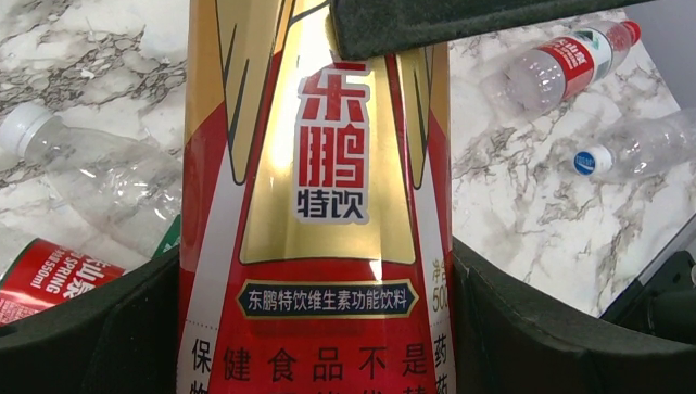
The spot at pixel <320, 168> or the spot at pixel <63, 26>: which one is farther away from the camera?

spot at pixel <63, 26>

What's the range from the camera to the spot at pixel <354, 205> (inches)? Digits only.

3.5

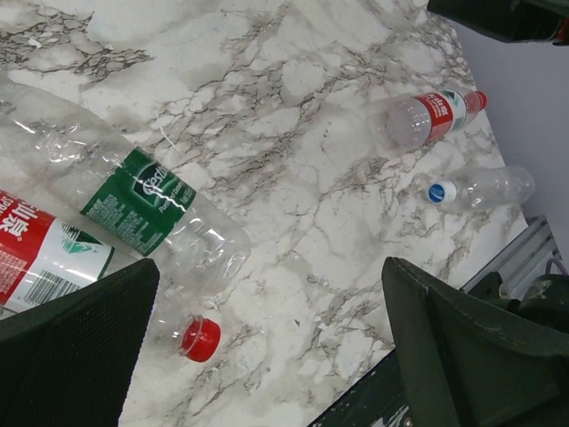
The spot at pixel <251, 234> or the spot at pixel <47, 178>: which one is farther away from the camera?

spot at pixel <251, 234>

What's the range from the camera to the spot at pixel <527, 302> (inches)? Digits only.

18.2

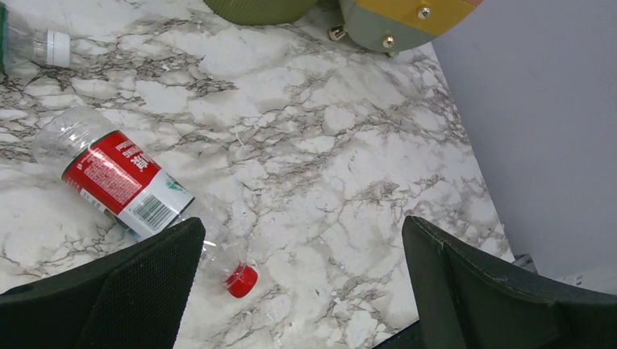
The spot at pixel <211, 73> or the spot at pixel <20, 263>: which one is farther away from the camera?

spot at pixel <211, 73>

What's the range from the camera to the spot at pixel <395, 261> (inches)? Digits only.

20.9

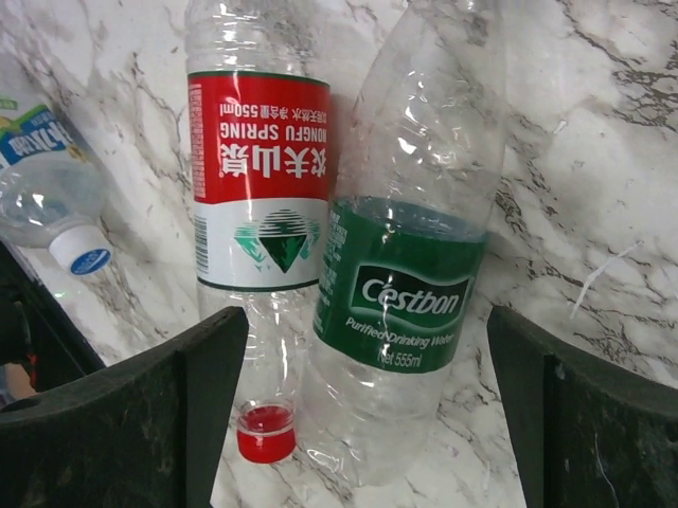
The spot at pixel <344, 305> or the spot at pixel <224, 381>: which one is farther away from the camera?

spot at pixel <344, 305>

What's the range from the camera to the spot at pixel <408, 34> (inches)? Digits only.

8.2

